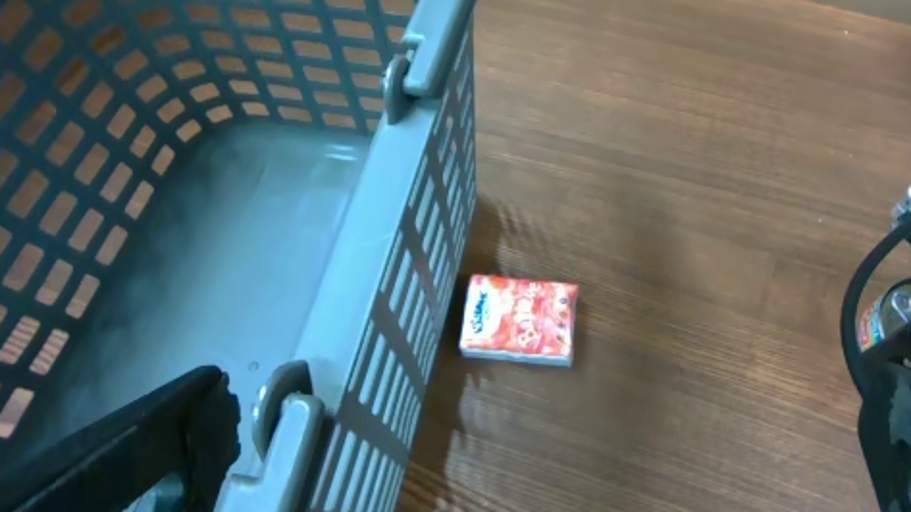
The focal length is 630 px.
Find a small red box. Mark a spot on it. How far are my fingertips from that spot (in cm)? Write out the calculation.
Where the fingertips would meet: pixel (543, 399), depth ≈ 9.5 cm
Small red box: pixel (519, 320), depth ≈ 40.8 cm
Ahead = object depth - fingertip depth = 40.8 - 9.5 = 31.3 cm
Right of the fingertips ≈ -1.9 cm
Down from the fingertips ≈ 5.9 cm
Total distance = √(ahead² + right² + down²) = √(31.3² + (-1.9)² + 5.9²) = 31.9 cm
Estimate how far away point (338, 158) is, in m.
0.475
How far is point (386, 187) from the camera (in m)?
0.180
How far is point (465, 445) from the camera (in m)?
0.395
